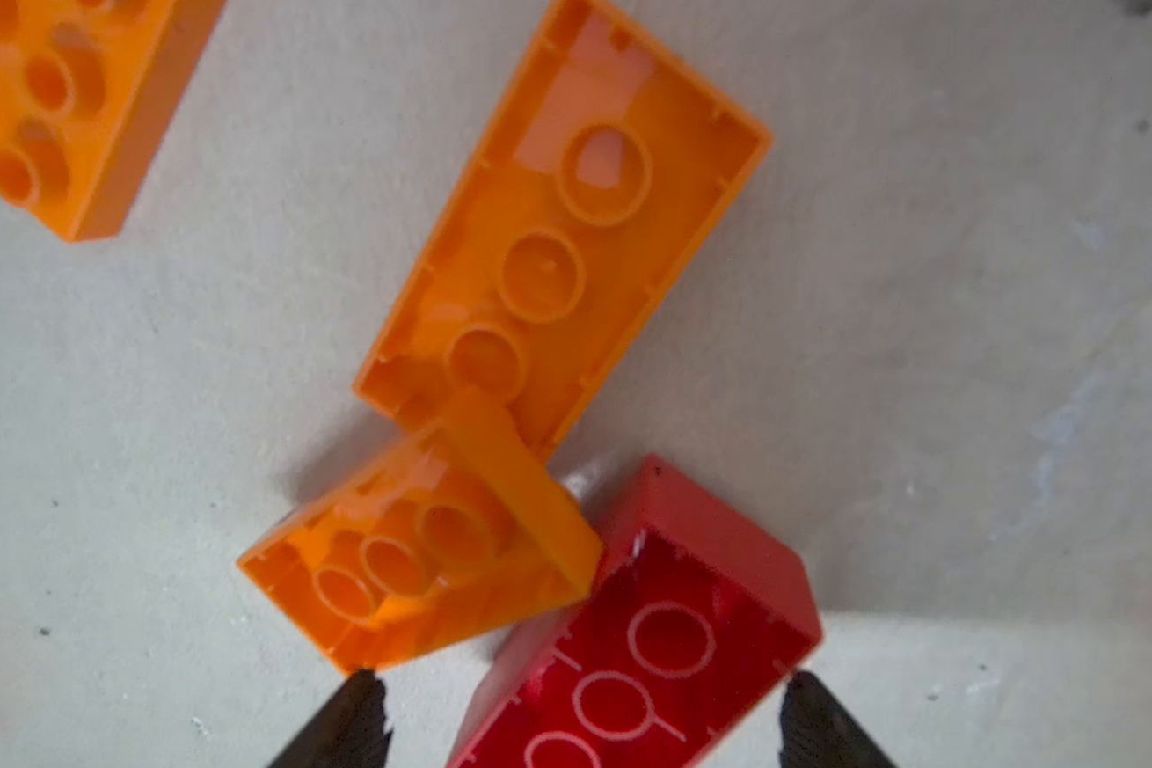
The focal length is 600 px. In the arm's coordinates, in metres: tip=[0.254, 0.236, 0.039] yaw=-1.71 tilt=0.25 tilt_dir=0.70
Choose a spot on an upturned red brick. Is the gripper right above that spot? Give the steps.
Upturned red brick: at (635, 674)
Spot straight below the gripper: (581, 696)
Error right in the image ~ 0.009 m
Error up in the image ~ 0.005 m
Image right, in the arm's axes = (cos(yaw), sin(yaw)) = (cos(-1.71), sin(-1.71)) = (-0.139, -0.990)
Image up, in the arm's axes = (-sin(yaw), cos(yaw)) = (0.990, -0.139)
Move = error right * image right + error up * image up = 0.009 * (-0.139, -0.990) + 0.005 * (0.990, -0.139) = (0.004, -0.010) m
Target = tip + move = (0.254, 0.236) + (0.004, -0.010) = (0.258, 0.226) m
Length of the move = sqrt(0.004**2 + (-0.010)**2) = 0.011 m
Lined up (within 0.02 m)? 0.011 < 0.02, so yes
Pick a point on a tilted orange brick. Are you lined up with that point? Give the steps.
Tilted orange brick: at (424, 568)
Spot straight below the gripper: (581, 696)
Error right in the image ~ -0.025 m
Error up in the image ~ 0.020 m
Image right, in the arm's axes = (cos(yaw), sin(yaw)) = (cos(-1.71), sin(-1.71)) = (-0.139, -0.990)
Image up, in the arm's axes = (-sin(yaw), cos(yaw)) = (0.990, -0.139)
Move = error right * image right + error up * image up = -0.025 * (-0.139, -0.990) + 0.020 * (0.990, -0.139) = (0.023, 0.022) m
Target = tip + move = (0.254, 0.236) + (0.023, 0.022) = (0.277, 0.258) m
Length of the move = sqrt(0.023**2 + 0.022**2) = 0.032 m
Lined up (within 0.02 m)? 0.032 >= 0.02, so no
